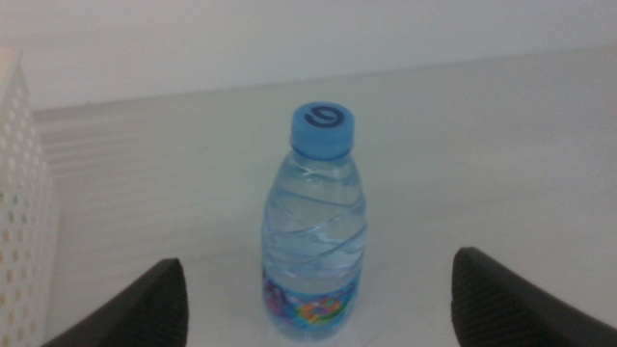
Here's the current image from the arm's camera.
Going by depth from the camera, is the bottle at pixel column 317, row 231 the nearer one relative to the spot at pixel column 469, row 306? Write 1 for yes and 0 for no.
0

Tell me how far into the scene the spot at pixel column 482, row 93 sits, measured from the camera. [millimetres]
596

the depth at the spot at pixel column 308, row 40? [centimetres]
54.1

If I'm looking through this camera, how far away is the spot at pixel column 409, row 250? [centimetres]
36.8

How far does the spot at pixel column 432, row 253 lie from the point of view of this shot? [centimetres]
36.5

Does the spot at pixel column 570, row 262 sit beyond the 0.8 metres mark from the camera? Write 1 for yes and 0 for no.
0

